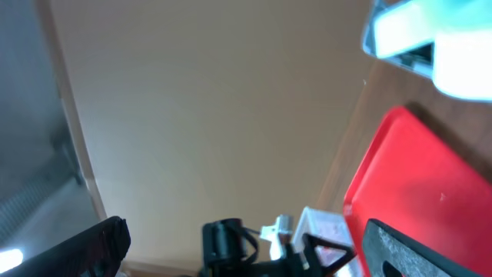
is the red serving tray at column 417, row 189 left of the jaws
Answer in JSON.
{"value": false}

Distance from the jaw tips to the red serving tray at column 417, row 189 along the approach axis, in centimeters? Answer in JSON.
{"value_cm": 25.1}

